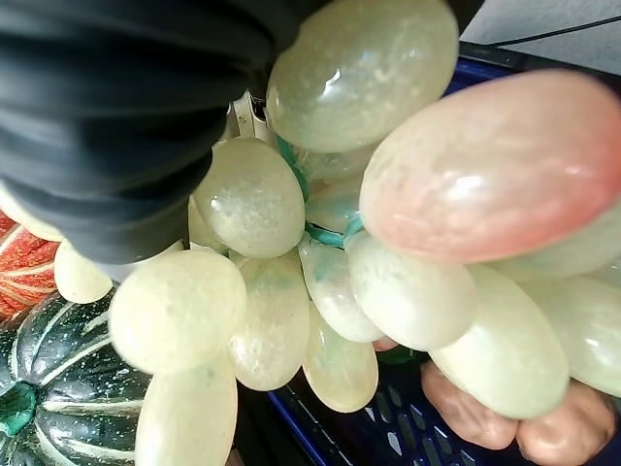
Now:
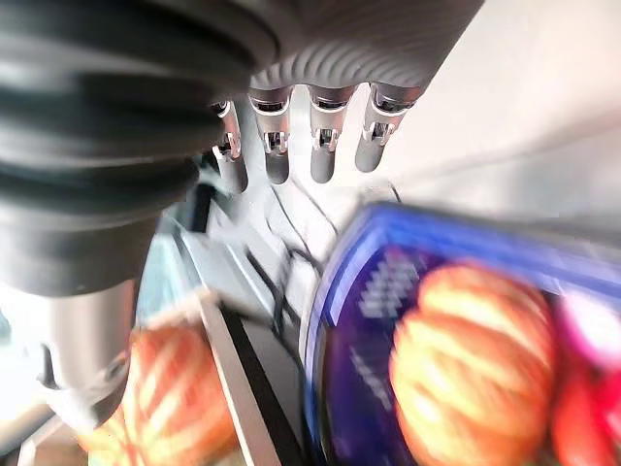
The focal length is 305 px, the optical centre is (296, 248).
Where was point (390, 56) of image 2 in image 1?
moved
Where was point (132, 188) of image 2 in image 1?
on the gripper
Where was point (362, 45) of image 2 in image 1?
moved
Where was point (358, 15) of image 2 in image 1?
moved
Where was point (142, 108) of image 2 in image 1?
on the gripper
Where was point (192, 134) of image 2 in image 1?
on the gripper
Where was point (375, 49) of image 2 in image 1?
moved
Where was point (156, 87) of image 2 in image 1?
on the gripper
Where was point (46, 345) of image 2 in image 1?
moved
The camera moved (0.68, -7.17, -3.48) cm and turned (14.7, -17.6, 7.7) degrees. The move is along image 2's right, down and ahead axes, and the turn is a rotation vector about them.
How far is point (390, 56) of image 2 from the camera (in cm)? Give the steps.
Match in image 1: it moved, so can't triangulate
Depth ≈ 7.5 cm
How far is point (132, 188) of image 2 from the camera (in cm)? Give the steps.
Match in image 1: it moves with the camera, so can't triangulate
Depth ≈ 5.2 cm
